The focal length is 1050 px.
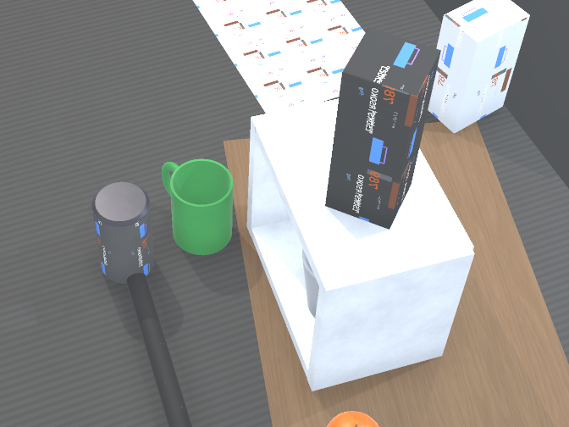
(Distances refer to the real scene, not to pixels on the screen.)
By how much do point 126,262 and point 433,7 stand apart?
1.156 m

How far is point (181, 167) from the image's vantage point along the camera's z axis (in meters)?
1.274

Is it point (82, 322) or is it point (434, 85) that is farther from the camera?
point (434, 85)

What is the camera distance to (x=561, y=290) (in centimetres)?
130.5

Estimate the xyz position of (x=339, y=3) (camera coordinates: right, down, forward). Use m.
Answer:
(0.086, -0.324, 1.626)

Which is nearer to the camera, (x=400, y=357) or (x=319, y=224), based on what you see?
(x=319, y=224)

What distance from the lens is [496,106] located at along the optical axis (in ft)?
4.882

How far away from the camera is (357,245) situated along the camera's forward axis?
1080mm

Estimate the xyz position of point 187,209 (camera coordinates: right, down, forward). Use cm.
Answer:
(-11.5, -0.5, 124.6)

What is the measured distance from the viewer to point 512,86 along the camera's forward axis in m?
1.966

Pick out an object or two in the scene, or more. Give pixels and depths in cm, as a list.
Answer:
- can (123, 230): 119.1 cm
- mug (200, 220): 125.7 cm
- box (379, 125): 99.0 cm

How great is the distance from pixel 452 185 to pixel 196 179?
1.136ft

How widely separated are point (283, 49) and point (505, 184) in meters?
0.388

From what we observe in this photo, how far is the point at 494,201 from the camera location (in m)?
1.390

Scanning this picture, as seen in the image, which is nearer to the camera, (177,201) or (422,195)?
(422,195)

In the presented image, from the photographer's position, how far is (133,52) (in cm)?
153.5

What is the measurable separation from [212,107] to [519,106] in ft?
2.396

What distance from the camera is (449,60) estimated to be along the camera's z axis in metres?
1.396
